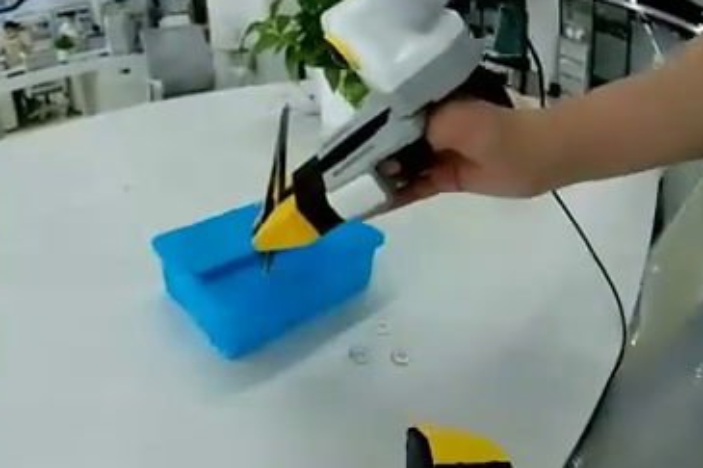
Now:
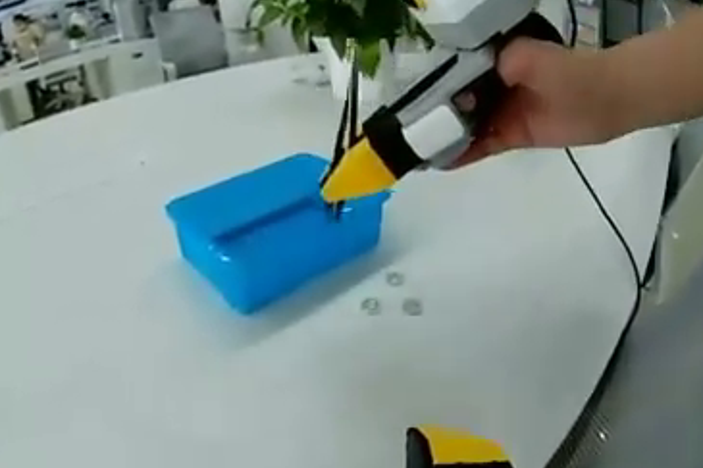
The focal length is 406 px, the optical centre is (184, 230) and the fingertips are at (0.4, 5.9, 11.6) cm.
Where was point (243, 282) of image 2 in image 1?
[229, 325]
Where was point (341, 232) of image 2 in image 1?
[331, 278]
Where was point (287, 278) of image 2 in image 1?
[273, 324]
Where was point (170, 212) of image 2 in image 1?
[156, 247]
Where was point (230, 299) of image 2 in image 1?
[216, 342]
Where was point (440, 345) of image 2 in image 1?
[429, 395]
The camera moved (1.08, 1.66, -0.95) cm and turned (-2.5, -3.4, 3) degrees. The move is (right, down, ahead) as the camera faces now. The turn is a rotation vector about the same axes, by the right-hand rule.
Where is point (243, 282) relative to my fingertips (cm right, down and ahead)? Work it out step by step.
In image 1: (229, 325)
Lens distortion: too large to triangulate
Depth: about 28.3 cm
Right of the camera = (x - centre x) * depth / focal length = (243 - 184) * 28.3 / 406 = 4.1 cm
Down from the camera = (y - centre y) * depth / focal length = (282 - 230) * 28.3 / 406 = 3.6 cm
From the fingertips = (right, down, depth) - fingertips = (4.1, 3.6, 28.3) - (0.4, 5.9, 11.6) = (3.7, -2.3, 16.7) cm
If I closed now, would that point be between the fingertips? no
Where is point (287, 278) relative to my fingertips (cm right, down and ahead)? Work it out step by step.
In image 1: (273, 324)
Lens distortion: too large to triangulate
Depth: about 30.3 cm
Right of the camera: about 7.9 cm
Down from the camera: about 3.7 cm
From the fingertips = (right, down, depth) - fingertips = (7.9, 3.7, 30.3) - (0.4, 5.9, 11.6) = (7.5, -2.2, 18.7) cm
If I closed now, would that point be between the fingertips? no
